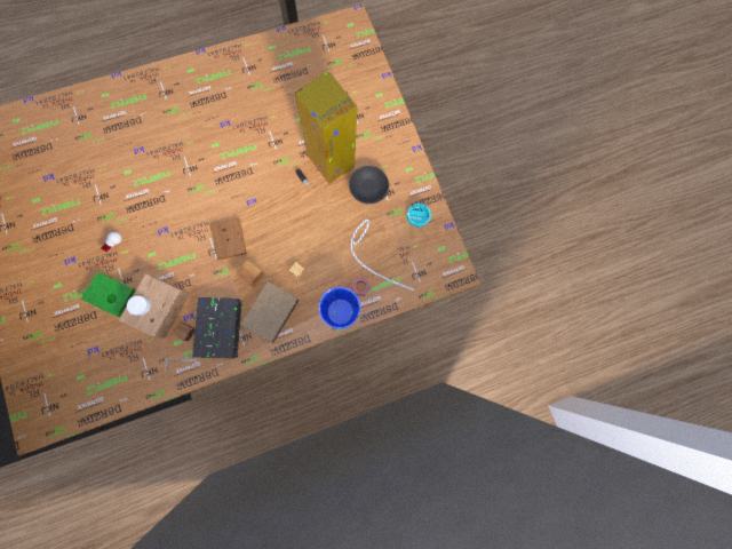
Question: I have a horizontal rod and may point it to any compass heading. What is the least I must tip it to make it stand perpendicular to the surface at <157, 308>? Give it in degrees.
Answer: 89

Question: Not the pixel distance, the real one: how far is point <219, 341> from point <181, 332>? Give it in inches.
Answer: 3

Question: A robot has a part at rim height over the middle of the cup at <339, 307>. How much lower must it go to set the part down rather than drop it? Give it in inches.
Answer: 4

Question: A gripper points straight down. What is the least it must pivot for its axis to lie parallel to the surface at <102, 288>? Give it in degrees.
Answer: 90

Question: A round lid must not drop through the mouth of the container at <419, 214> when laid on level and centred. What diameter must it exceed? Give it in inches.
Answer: 2

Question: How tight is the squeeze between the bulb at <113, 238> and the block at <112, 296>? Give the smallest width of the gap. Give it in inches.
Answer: 2

